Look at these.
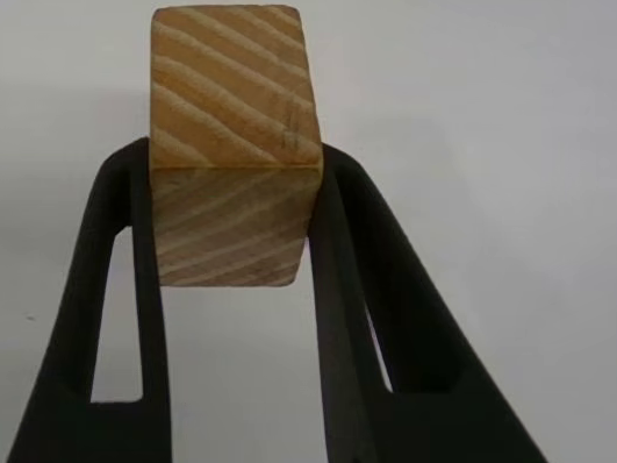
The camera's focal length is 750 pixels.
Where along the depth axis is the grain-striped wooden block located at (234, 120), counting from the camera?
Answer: About 118 millimetres.
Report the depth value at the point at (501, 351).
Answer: 223 millimetres.
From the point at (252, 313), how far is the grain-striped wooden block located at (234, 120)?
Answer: Best guess: 97 millimetres.
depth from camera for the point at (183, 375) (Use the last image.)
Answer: It's roughly 203 millimetres from the lens.
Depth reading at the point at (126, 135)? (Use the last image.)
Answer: 196 millimetres from the camera.
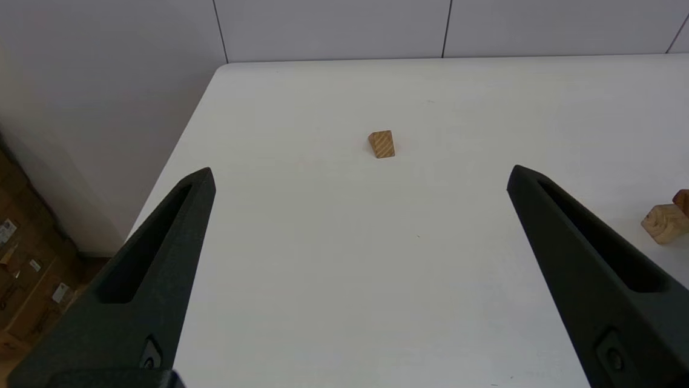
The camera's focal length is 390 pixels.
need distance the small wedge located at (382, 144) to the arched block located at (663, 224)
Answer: Close to 309 millimetres.
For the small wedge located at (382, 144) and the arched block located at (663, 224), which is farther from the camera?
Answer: The small wedge is the farther one.
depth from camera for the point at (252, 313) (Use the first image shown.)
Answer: Estimated at 207 millimetres.
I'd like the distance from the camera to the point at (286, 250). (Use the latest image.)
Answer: It's about 400 millimetres away.
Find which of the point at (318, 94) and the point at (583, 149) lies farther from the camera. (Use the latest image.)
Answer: The more distant is the point at (318, 94).
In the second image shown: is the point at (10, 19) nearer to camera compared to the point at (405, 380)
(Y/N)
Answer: N
